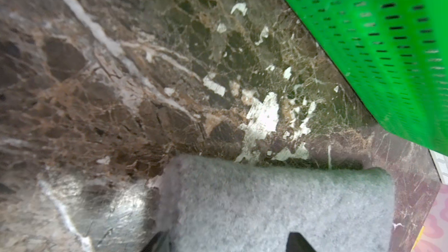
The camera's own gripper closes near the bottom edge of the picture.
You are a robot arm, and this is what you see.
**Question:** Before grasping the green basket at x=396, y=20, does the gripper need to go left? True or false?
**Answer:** false

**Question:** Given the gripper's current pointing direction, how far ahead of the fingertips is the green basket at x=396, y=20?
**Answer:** 4.9 cm

